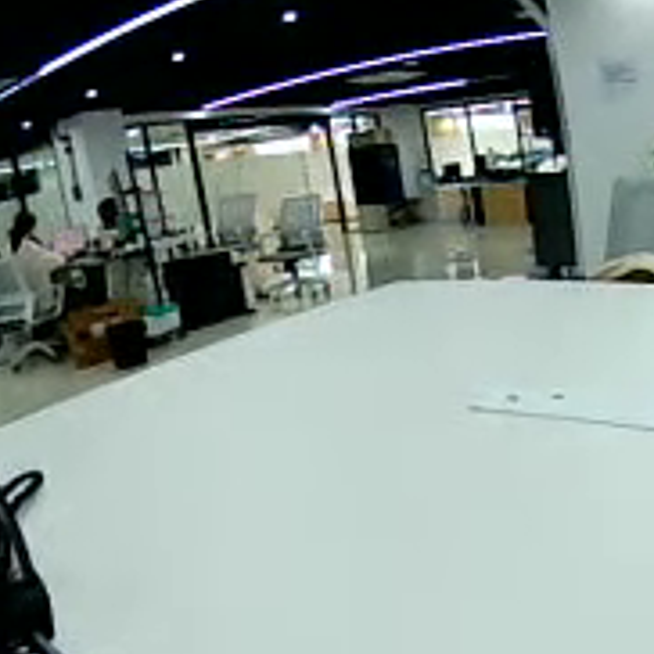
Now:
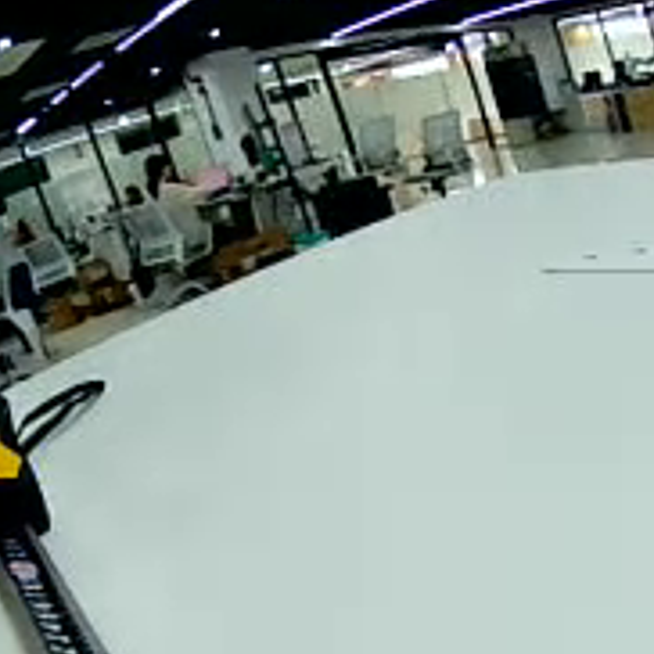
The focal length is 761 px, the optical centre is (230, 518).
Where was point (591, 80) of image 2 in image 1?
[450, 172]
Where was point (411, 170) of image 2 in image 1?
[265, 249]
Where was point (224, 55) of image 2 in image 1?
[96, 116]
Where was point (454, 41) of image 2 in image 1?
[321, 123]
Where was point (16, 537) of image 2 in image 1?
[27, 643]
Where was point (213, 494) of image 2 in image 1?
[215, 608]
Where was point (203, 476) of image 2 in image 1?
[195, 588]
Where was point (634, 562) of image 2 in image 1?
out of view
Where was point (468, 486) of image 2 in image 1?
[460, 618]
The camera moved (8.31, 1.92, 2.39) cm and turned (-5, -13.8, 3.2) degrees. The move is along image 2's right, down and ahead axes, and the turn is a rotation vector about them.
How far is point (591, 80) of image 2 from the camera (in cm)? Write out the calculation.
Match in image 1: (450, 172)
Lens distortion: too large to triangulate
Estimated depth ≈ 477.8 cm
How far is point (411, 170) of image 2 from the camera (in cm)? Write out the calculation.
Match in image 1: (265, 249)
Lens distortion: too large to triangulate
Estimated depth ≈ 501.5 cm
